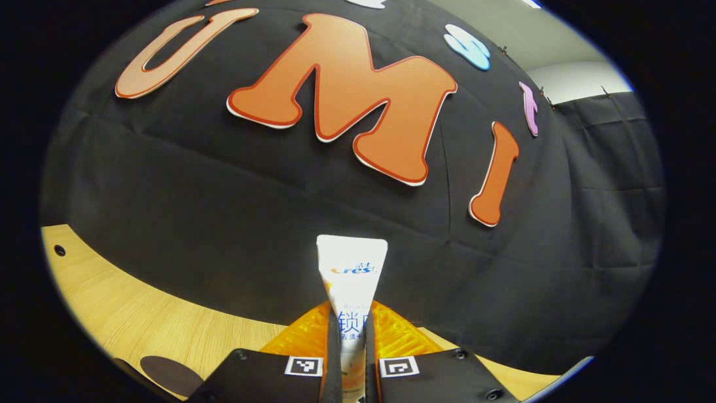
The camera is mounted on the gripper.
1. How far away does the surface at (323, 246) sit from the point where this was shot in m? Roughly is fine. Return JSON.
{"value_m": 0.13}
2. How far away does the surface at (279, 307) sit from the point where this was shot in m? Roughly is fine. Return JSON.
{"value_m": 0.33}
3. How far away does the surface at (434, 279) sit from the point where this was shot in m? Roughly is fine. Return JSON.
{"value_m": 0.45}
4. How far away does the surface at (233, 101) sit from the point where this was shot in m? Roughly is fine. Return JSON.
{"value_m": 0.24}
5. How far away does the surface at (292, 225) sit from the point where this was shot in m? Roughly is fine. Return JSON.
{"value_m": 0.32}
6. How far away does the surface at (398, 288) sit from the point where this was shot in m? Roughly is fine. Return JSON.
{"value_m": 0.41}
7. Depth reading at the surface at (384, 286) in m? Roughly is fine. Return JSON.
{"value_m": 0.40}
